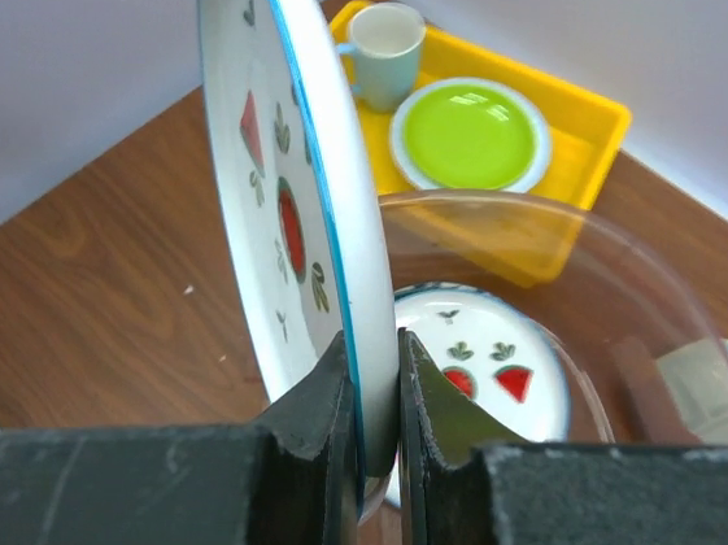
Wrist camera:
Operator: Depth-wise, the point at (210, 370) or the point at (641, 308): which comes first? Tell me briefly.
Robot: The point at (641, 308), by the look of it.
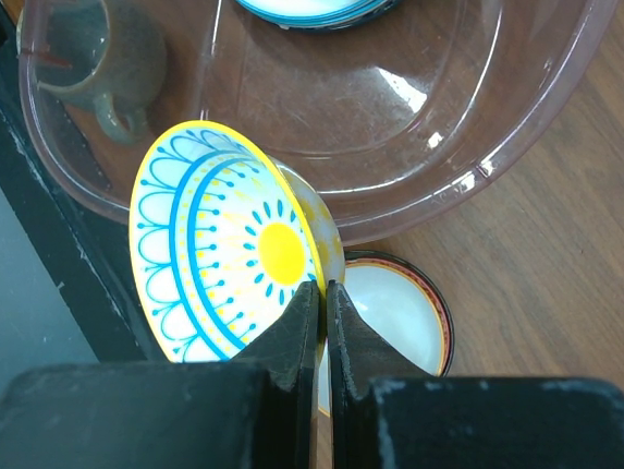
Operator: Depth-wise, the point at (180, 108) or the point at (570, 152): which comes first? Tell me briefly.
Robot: The point at (570, 152), by the look of it.
